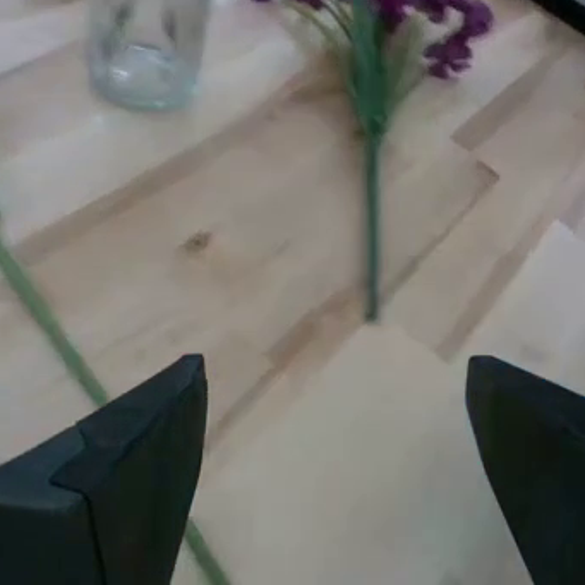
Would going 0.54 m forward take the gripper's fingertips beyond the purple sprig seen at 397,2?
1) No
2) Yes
2) Yes
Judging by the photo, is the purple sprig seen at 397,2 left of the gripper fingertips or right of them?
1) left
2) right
2) right
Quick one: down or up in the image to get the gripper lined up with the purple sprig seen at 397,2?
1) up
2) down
1) up
